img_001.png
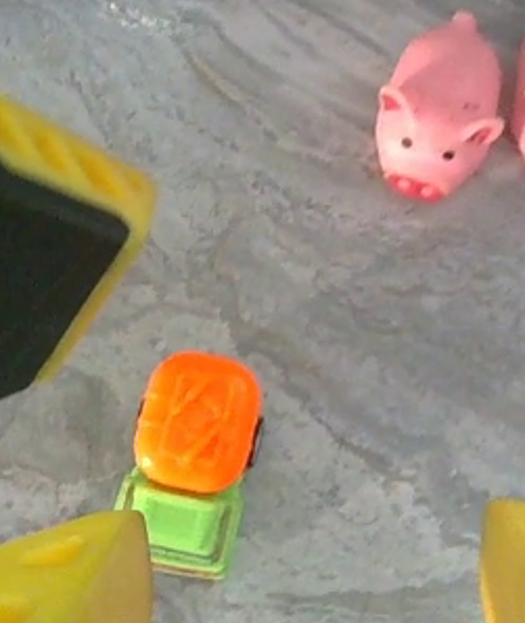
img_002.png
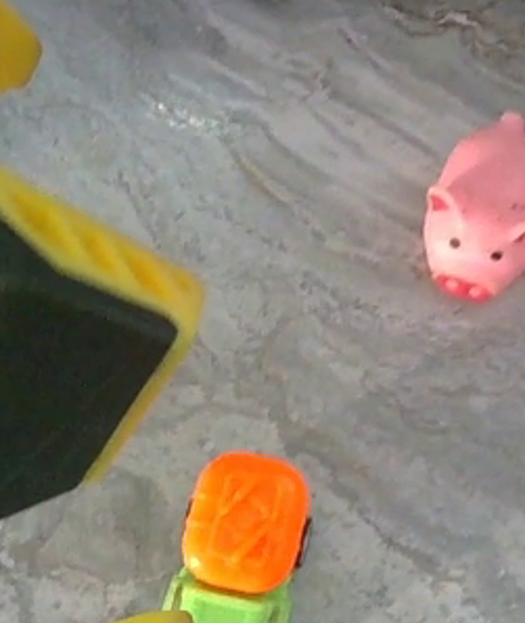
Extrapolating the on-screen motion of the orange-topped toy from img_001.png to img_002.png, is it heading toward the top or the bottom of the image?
the bottom
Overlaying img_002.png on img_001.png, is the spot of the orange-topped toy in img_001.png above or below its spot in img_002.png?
above
